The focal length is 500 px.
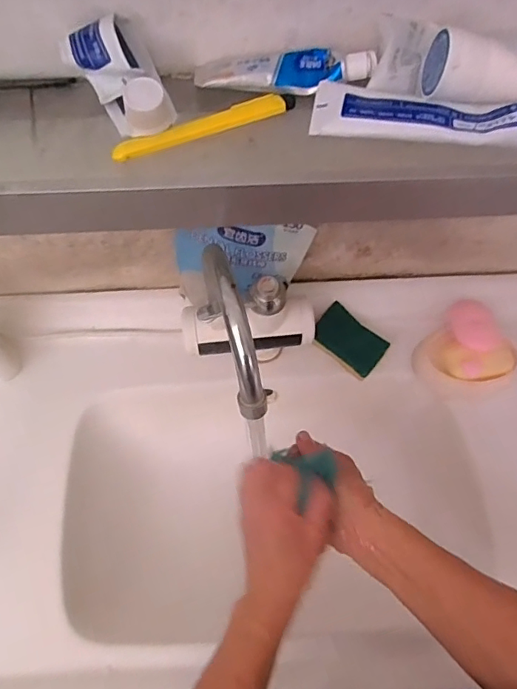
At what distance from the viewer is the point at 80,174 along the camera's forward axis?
1.100 feet

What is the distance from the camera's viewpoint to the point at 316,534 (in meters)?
0.42

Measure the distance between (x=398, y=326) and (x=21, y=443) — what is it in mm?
506

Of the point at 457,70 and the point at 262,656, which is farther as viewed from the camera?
the point at 262,656

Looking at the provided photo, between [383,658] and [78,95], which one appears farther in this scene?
[383,658]

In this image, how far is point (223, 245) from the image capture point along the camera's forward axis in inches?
20.93

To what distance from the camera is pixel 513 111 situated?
0.34 metres

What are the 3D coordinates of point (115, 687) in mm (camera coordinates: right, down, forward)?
(-143, 343, 479)

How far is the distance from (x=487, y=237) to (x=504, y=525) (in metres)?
0.34

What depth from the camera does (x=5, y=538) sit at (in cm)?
55.0

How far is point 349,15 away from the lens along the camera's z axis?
1.177ft

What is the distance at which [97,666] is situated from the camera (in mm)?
490

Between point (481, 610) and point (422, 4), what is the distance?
43.7 centimetres

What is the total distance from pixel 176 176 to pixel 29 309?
38.8 centimetres

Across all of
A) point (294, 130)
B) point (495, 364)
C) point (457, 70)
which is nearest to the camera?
point (457, 70)

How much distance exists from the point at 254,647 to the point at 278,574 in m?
0.06

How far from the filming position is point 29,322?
0.64 m

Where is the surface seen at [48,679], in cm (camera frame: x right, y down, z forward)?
(-21.0, 33.5, 48.0)

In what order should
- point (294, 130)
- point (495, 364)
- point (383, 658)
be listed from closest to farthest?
point (294, 130) < point (383, 658) < point (495, 364)

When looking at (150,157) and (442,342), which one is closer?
(150,157)

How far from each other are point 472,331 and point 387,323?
0.354ft

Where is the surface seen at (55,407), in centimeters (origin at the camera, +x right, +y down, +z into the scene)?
(-25.3, 7.9, 61.3)

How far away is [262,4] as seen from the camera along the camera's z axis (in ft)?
1.14
